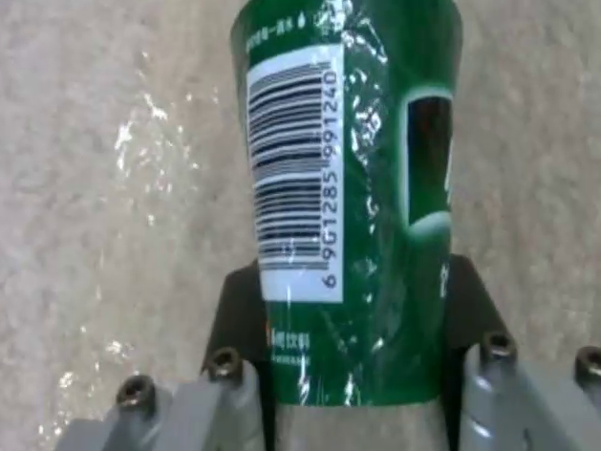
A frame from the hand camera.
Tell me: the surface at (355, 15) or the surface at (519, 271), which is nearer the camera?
The surface at (355, 15) is in front.
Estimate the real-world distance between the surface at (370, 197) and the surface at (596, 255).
It comes to 3.5in.
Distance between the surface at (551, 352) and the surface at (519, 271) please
It comes to 0.8in.
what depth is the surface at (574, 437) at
Looks like 2.6in.
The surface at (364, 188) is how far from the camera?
3.5in from the camera.
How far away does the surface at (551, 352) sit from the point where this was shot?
I'd say 5.6in.
